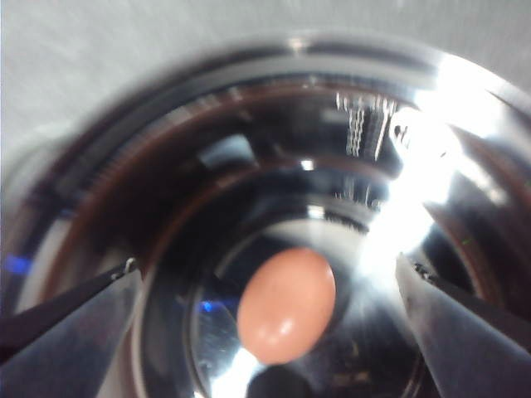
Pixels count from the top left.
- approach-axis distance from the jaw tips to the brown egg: 24 millimeters.
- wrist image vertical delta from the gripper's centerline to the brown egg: Down by 33 millimeters.
